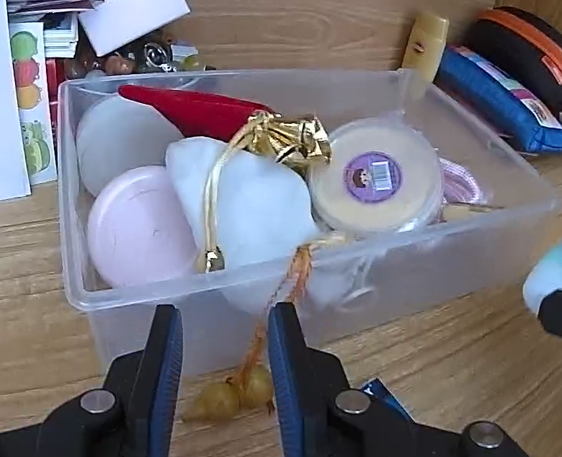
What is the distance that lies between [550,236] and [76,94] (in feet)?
1.242

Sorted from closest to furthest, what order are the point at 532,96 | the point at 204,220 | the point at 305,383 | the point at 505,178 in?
the point at 305,383
the point at 204,220
the point at 505,178
the point at 532,96

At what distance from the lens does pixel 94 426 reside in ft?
0.230

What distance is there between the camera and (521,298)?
27.1cm

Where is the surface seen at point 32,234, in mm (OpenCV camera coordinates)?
(-144, 5, 230)

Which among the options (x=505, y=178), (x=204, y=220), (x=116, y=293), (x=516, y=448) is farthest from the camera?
(x=505, y=178)

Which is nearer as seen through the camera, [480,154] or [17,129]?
[17,129]

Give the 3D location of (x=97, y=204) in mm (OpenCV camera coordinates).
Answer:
(-79, -10, 179)

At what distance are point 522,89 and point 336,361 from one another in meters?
0.435

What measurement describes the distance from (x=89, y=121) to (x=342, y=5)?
0.301m

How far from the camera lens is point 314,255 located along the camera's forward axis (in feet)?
0.511

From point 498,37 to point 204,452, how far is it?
0.492m

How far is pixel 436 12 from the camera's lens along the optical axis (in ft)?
1.522

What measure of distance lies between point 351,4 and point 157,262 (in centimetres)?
35.7

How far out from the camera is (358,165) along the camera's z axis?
0.216m

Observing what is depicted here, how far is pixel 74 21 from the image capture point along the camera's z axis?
0.234 meters

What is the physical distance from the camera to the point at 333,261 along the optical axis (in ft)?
0.519

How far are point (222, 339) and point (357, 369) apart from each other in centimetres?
7.7

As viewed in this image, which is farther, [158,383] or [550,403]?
[550,403]

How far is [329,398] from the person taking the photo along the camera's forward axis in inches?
3.29

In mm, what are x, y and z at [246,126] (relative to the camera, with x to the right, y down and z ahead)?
(-13, -40, 171)

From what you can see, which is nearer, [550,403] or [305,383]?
[305,383]

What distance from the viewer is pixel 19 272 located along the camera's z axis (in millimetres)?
209
